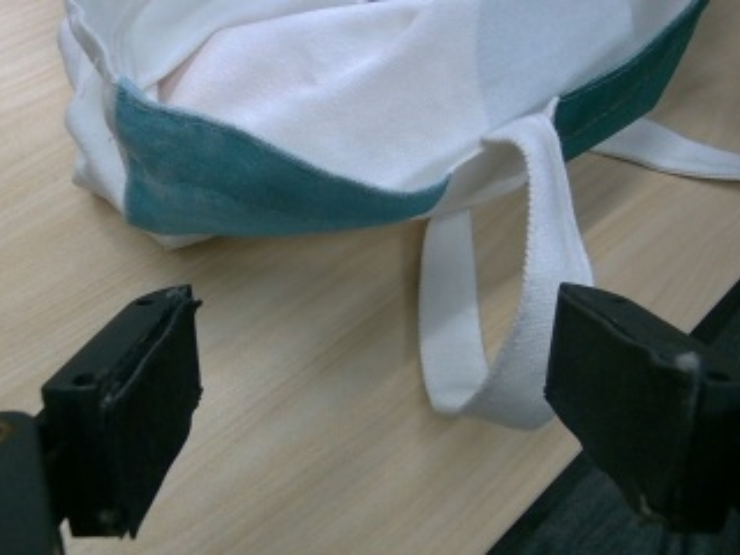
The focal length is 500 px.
> Which object lies further away from the lens, the spot at (225,243) or the spot at (542,160)?
spot at (225,243)
> How far is the spot at (553,371) from where the picture was taken, in cm? Just the number.
9.5
> how far between the spot at (542,160) and the spot at (341,447)
Measure in cm. Just the number.
10.8
> Is the spot at (576,61) at less than 47 centimeters from the camera?
Yes
